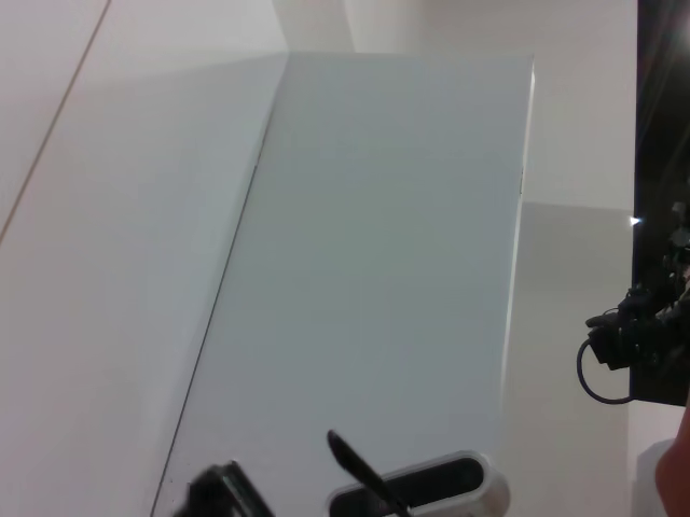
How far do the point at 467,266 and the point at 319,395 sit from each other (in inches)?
10.36

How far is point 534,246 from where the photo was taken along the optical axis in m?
2.052

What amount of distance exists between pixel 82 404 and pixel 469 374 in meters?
0.450

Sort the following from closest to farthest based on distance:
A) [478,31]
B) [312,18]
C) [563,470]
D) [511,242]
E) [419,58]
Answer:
[511,242]
[419,58]
[312,18]
[563,470]
[478,31]

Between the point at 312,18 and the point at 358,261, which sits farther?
the point at 312,18

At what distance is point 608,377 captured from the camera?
1.853 m

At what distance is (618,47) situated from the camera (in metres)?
2.338

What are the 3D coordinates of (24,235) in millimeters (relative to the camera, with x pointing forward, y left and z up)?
(549, 260, 22)

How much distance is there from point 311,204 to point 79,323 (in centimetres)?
41.9

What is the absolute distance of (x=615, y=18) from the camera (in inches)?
94.28

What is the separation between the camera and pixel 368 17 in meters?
1.714

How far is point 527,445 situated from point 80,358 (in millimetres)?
1455

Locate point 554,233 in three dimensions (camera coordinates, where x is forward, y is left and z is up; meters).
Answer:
(2.063, -0.677, 0.090)

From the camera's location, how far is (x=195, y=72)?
79.6 centimetres

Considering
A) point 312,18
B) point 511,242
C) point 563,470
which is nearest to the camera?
point 511,242

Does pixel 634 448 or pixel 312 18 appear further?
pixel 634 448

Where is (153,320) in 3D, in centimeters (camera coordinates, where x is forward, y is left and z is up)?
(76.3, 21.3, -6.8)

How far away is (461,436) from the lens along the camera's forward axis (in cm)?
79.1

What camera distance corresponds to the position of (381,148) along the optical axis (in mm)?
992

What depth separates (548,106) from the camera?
89.43 inches

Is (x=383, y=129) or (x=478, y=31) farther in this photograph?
(x=478, y=31)

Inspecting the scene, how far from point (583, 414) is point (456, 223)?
114.2 cm

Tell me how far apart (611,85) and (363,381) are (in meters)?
1.861
